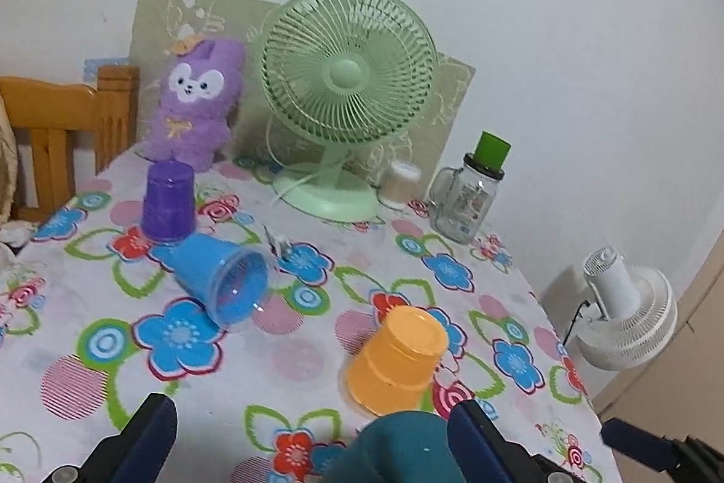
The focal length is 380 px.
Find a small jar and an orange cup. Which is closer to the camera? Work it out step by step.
Small jar: pixel (401, 182), depth ≈ 60.3 cm
Orange cup: pixel (397, 360), depth ≈ 26.6 cm
Comparison: 26.6 < 60.3
Answer: orange cup
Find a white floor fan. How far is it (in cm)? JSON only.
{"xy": [625, 314], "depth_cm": 62.6}
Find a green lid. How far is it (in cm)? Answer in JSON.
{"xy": [491, 151], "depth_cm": 50.8}
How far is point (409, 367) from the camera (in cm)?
26.5
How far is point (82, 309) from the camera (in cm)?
30.4
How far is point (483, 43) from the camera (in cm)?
50.3
